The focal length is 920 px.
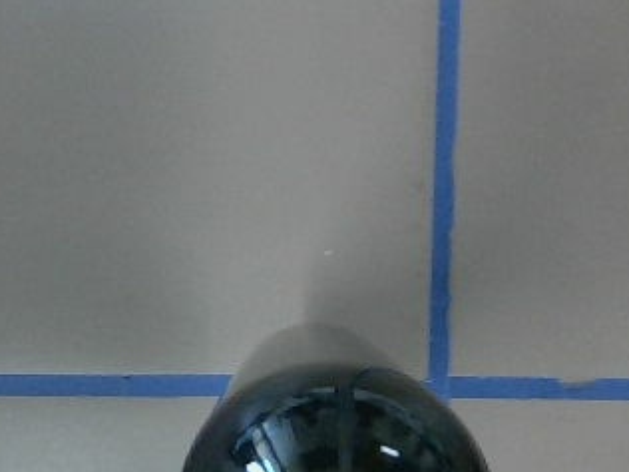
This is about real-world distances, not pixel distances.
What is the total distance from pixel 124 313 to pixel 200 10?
14.3 centimetres

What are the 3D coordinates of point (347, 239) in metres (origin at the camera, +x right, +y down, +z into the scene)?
(0.015, 0.002, 0.422)

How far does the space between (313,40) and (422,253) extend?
110 millimetres

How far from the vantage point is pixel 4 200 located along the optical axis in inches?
16.56

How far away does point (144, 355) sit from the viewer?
0.418 metres

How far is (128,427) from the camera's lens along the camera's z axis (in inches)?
16.41

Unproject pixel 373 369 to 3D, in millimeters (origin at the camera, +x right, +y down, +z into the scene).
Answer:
(14, 32, 218)

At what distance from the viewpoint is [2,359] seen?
16.44 inches

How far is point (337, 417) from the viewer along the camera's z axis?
0.200 m

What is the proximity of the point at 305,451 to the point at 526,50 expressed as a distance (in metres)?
0.284

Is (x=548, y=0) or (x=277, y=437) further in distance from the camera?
(x=548, y=0)

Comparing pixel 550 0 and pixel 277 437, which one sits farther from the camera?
pixel 550 0

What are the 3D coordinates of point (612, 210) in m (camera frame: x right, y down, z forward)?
(0.135, -0.012, 0.424)

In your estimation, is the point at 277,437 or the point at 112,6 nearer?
the point at 277,437

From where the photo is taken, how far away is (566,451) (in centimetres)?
41.9

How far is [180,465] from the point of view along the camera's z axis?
16.39 inches

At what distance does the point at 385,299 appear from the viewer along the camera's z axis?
1.380 ft

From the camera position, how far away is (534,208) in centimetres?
42.3

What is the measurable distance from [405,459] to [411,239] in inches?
9.14

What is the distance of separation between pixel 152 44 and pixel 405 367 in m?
0.188

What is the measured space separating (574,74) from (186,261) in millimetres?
197
